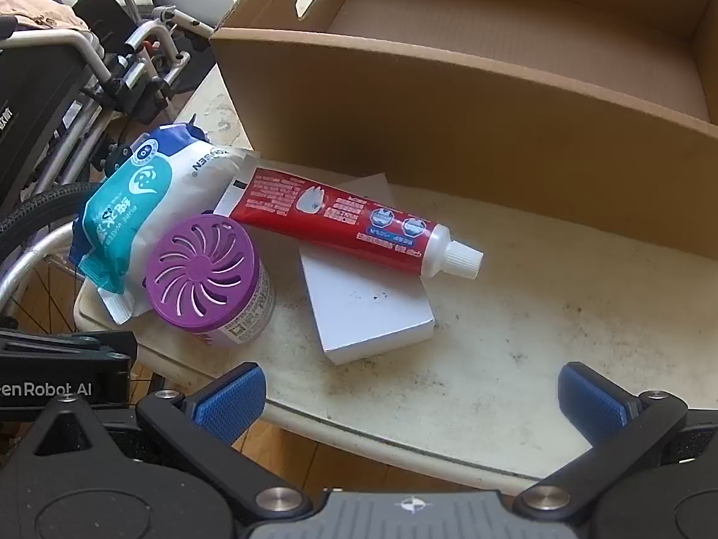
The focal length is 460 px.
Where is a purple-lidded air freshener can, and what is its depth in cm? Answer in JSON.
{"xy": [206, 278], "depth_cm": 22.3}
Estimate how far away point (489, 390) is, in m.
0.238
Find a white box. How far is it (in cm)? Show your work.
Pixel: (362, 311)
Edges: (312, 305), (420, 277)
Size in pixels = √((420 - 312)² + (305 - 277)²) = 112 px
True size ≈ 5.9 cm
Distance = focal length × true size / size in pixels = 460 × 5.9 / 112 = 24.2 cm
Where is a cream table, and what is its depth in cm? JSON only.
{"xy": [601, 304], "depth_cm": 25.4}
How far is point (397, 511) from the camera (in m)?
0.054
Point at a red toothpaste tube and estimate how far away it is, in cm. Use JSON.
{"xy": [350, 219], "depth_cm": 23.4}
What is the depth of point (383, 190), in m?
0.269
